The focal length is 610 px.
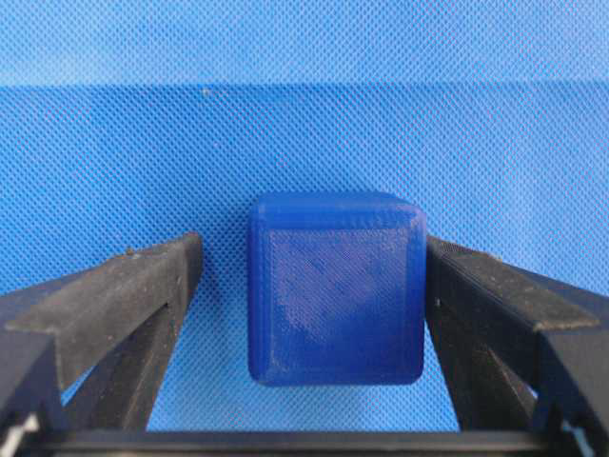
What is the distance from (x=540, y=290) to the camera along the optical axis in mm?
109

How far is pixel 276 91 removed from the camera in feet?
0.556

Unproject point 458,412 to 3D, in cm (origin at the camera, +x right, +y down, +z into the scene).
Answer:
(3.4, 3.9, 12.4)

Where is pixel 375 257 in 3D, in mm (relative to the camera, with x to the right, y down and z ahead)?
(18, 7, 135)

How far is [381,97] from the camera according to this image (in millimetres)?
171

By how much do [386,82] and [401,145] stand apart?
18 millimetres

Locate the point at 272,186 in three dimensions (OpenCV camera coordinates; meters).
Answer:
(-0.006, -0.011, 0.173)

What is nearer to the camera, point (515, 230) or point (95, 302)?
point (95, 302)

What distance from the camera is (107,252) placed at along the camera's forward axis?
0.174m

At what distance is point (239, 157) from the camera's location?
172 millimetres

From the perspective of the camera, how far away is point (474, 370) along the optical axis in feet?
0.426

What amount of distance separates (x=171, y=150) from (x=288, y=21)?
0.048 metres

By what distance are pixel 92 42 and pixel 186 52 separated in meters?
0.026

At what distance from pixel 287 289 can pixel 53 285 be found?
0.049 m

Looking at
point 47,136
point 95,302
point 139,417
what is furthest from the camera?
point 47,136

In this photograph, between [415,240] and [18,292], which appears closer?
[18,292]

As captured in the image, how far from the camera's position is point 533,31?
0.555 ft

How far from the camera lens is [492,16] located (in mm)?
168

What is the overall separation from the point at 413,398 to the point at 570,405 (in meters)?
0.102

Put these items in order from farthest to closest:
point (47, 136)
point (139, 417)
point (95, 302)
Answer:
point (47, 136) > point (139, 417) > point (95, 302)

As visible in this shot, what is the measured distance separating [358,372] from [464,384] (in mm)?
24

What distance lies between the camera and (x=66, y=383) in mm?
94

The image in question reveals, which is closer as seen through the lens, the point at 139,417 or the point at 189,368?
the point at 139,417
